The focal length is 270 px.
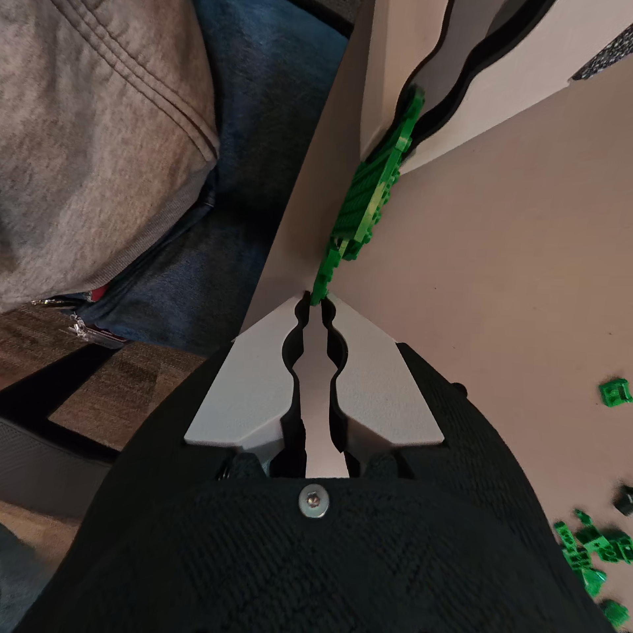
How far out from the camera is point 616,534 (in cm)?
20.8

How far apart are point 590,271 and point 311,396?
0.619 ft

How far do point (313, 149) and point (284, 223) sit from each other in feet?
0.139

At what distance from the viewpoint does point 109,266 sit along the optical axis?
237mm

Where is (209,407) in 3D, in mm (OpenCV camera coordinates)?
(-29, 25, 72)

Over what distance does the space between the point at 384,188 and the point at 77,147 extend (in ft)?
0.646

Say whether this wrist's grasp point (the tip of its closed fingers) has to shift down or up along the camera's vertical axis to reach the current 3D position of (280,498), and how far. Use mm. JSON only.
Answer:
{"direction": "down", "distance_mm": 48}

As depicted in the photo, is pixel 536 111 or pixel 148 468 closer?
pixel 148 468

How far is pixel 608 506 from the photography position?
20.3 cm

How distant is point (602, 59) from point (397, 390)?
0.104 meters

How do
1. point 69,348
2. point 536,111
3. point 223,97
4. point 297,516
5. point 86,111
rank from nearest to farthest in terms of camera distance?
1. point 297,516
2. point 536,111
3. point 86,111
4. point 223,97
5. point 69,348

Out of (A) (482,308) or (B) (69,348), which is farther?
(B) (69,348)

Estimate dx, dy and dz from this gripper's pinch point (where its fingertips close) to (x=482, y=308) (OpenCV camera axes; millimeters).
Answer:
(104, 8, 13)

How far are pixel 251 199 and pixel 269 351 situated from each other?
0.270 m

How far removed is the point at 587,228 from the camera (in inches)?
5.95

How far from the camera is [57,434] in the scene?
0.779ft

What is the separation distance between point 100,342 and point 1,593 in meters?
0.243

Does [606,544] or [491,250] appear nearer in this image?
[491,250]

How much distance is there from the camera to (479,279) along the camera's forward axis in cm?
16.2

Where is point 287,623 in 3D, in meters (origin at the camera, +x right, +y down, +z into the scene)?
(-0.004, 0.043, 0.037)

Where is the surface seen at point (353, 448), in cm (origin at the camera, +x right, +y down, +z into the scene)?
(1.0, 3.6, 7.2)

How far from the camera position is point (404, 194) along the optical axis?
0.151 m

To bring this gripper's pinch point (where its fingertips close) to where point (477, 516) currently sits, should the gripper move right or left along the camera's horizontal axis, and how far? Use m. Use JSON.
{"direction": "right", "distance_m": 0.029}

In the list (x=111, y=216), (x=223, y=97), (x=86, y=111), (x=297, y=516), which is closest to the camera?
(x=297, y=516)

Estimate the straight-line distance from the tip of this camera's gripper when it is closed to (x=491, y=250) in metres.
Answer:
0.107

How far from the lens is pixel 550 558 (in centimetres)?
4.6

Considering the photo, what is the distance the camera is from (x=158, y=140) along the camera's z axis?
0.188 meters
